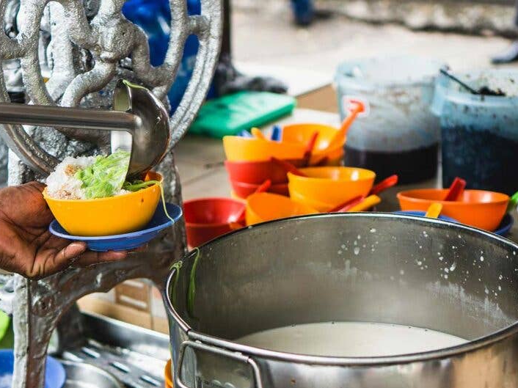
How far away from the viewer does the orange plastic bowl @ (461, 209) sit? The depth is 1.68 meters.
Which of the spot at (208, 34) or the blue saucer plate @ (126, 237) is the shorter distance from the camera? The blue saucer plate @ (126, 237).
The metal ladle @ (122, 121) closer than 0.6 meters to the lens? No
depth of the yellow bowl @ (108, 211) About 1.37 meters from the camera.
